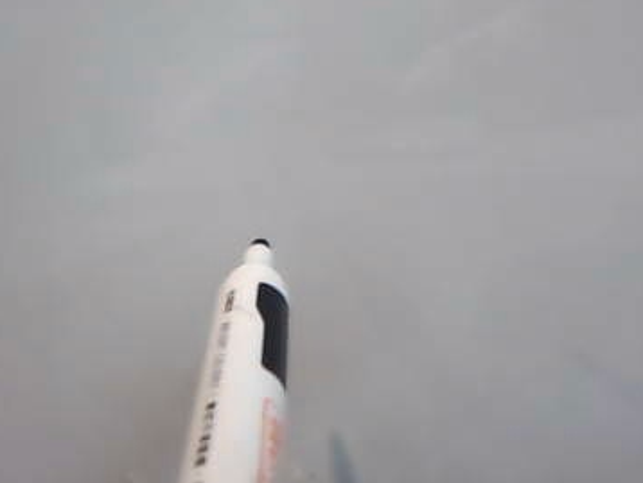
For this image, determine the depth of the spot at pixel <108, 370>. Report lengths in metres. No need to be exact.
0.50
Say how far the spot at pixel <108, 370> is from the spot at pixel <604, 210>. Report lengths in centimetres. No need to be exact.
32
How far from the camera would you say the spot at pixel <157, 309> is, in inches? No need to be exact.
19
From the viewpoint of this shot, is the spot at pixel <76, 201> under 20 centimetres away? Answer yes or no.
no
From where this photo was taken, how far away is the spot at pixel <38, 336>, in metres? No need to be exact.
0.53
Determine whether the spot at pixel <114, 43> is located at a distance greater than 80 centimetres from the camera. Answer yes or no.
no
